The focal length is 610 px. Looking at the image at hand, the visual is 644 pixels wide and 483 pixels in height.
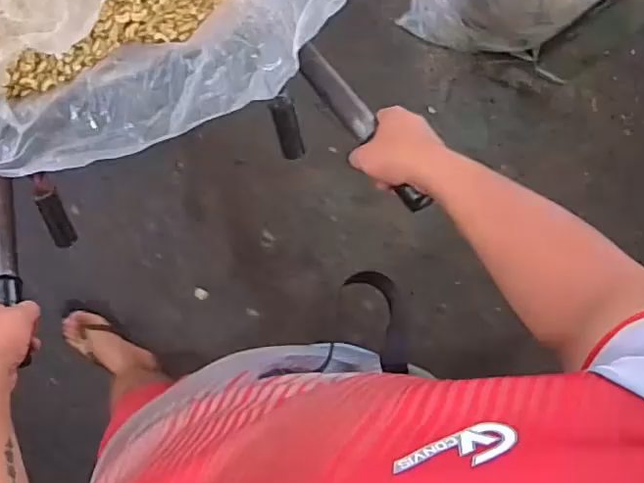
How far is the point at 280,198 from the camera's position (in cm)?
158.3

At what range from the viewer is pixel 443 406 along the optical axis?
25.4 centimetres

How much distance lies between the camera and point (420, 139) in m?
0.585

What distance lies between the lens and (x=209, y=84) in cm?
65.8

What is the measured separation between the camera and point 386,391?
0.934 feet

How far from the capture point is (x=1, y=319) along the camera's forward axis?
20.49 inches

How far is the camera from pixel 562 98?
1.735 m

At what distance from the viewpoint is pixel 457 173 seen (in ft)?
1.787

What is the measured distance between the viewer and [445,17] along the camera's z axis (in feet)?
5.300
